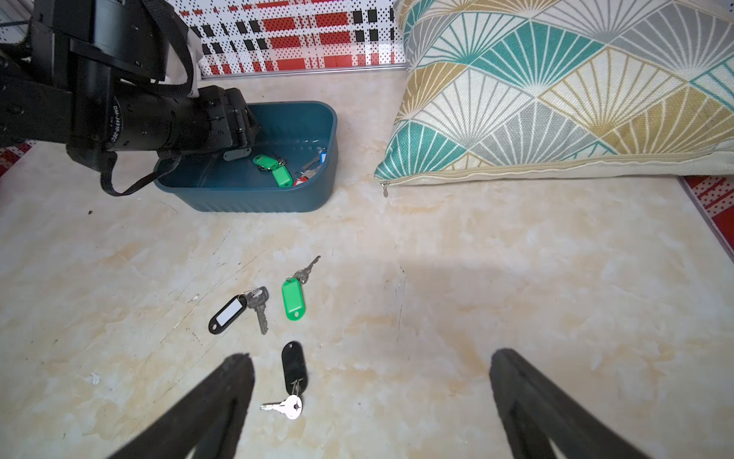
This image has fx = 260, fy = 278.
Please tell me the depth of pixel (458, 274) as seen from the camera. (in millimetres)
About 306mm.
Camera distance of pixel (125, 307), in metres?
About 0.323m.
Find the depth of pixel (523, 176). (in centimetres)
About 30.1cm.
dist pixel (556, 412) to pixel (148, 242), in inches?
About 18.9in.
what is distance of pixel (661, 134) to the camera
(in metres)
About 0.245m.
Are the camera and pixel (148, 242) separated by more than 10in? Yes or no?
Yes.
